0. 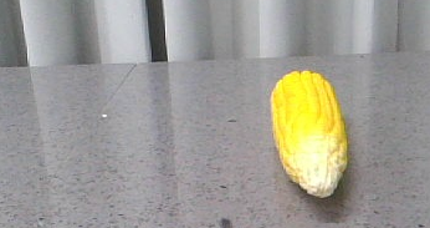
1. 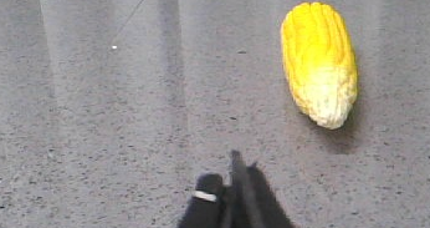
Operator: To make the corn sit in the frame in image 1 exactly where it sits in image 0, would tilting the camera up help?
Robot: yes
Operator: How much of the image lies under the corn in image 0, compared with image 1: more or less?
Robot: less
